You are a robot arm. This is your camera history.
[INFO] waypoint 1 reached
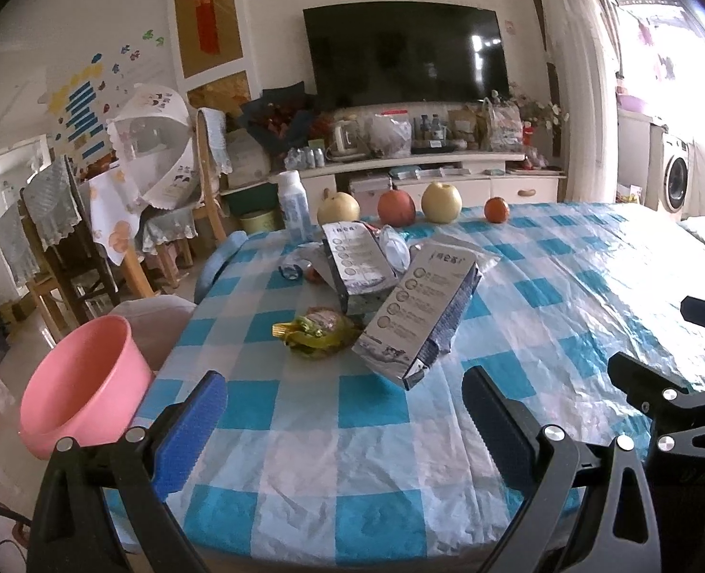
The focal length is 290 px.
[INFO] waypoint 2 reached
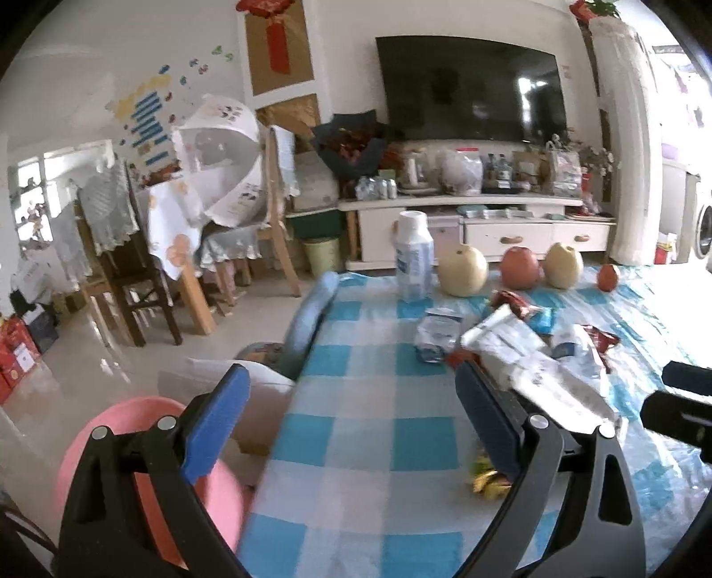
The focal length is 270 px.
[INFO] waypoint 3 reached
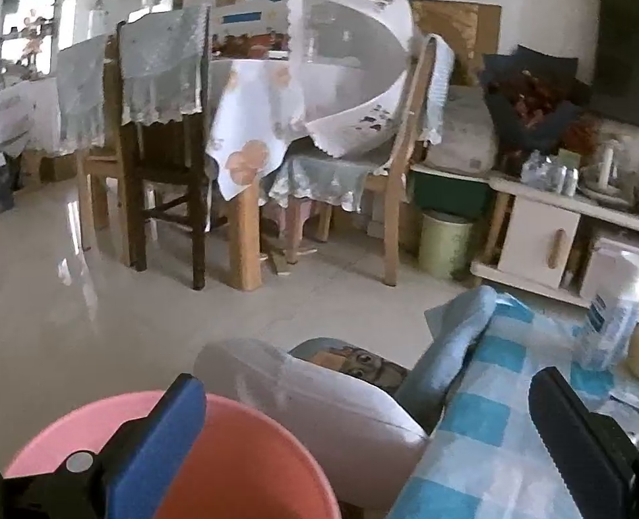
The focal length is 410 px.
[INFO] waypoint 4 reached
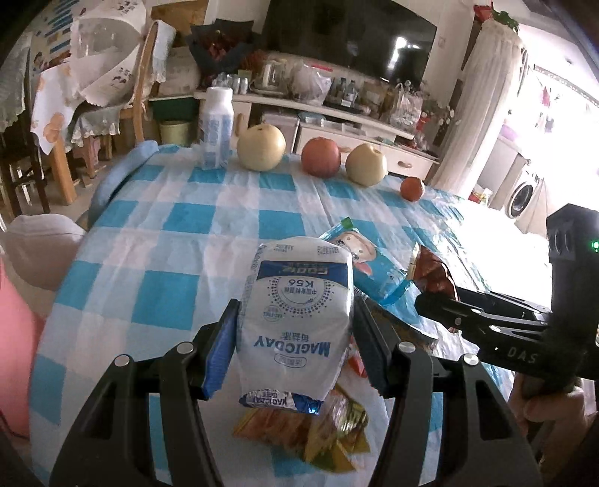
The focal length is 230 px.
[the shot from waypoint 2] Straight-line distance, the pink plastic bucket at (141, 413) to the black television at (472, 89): 73 in.
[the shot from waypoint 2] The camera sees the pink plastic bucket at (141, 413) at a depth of 8 in.
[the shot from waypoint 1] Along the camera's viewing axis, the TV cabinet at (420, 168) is 58 in out.
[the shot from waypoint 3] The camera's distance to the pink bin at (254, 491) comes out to 10 in.
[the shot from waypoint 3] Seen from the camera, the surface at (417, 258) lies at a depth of 67 in.
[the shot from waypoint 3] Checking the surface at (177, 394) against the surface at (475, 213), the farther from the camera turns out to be the surface at (475, 213).
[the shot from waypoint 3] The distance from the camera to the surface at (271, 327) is 48 in.
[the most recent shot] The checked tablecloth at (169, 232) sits 9 in from the camera.
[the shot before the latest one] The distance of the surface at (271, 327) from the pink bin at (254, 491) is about 38 in.
